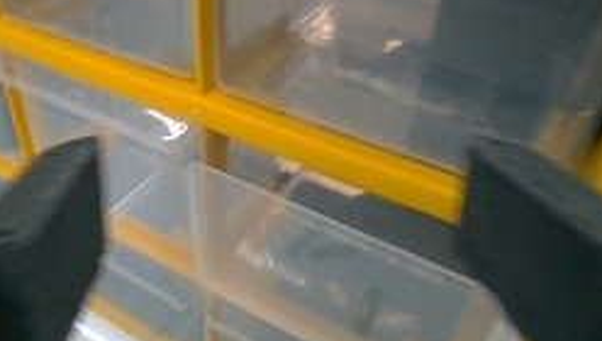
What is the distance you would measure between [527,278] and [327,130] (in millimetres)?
97

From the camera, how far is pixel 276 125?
0.582 feet

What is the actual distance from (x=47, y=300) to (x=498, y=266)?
0.07 meters

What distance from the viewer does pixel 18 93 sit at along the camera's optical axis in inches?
9.77

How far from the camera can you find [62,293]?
78 millimetres

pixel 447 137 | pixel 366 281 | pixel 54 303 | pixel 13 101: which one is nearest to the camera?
pixel 54 303

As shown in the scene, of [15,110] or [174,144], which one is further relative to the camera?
[15,110]

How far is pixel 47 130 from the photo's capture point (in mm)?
258

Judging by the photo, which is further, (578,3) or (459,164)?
(459,164)

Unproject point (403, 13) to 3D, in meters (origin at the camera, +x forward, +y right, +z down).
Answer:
(0.145, 0.027, -0.043)

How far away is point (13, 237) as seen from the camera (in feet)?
0.21

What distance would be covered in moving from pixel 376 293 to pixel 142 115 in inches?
4.29

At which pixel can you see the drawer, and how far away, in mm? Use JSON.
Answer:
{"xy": [330, 271], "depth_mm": 192}

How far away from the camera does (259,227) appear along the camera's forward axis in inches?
7.71

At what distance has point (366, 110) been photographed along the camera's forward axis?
0.17 m

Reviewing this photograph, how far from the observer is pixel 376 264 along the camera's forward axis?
0.18m

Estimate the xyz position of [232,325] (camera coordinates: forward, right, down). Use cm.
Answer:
(25.4, -3.3, 7.3)

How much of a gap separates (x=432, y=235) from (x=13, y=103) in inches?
8.12
